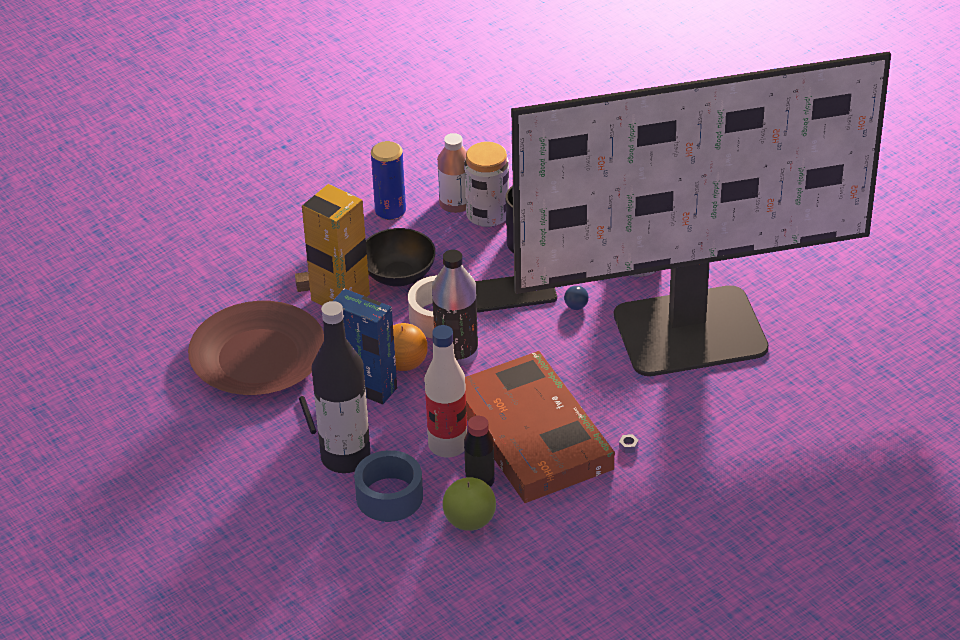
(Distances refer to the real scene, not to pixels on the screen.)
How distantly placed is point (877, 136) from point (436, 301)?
71.5 centimetres

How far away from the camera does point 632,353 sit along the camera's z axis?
3579mm

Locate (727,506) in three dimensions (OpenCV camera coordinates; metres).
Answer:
(0.364, 0.275, 3.349)

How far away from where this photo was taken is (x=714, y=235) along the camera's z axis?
3.491m

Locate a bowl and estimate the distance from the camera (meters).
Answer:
(399, 256), 3.769 meters

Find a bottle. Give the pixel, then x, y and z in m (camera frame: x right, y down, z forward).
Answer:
(445,397), at (-0.051, 0.114, 3.350)

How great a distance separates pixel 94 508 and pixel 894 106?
161.1cm

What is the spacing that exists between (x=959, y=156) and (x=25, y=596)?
1766 millimetres

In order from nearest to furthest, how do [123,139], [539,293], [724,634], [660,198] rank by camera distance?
[724,634] → [660,198] → [539,293] → [123,139]

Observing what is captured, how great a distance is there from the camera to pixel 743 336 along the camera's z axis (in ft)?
11.816

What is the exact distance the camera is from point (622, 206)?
341.1cm

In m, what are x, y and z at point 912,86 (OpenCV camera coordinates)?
(0.777, -0.420, 4.086)

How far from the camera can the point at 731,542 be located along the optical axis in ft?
10.816

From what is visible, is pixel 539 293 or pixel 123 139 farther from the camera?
pixel 123 139

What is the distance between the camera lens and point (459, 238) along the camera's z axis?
149.95 inches

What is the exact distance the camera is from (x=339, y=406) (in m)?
3.321

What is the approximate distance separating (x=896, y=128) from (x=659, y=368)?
757 mm

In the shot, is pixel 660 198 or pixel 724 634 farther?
pixel 660 198

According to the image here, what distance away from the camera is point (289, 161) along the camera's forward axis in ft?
13.030
